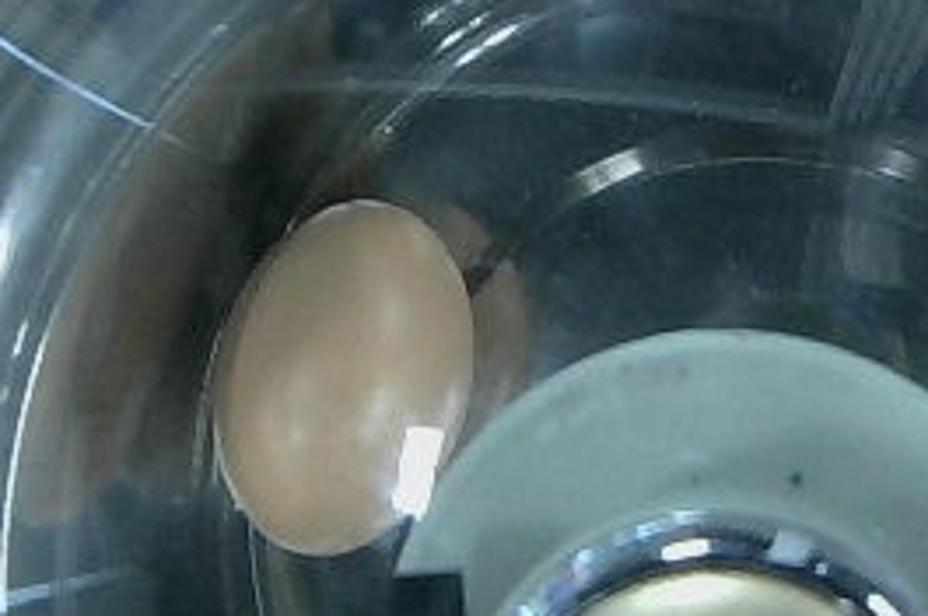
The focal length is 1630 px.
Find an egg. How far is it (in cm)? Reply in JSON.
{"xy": [344, 351], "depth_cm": 26.5}
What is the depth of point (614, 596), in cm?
13.8
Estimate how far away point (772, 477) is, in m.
0.15
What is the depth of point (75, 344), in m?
0.23
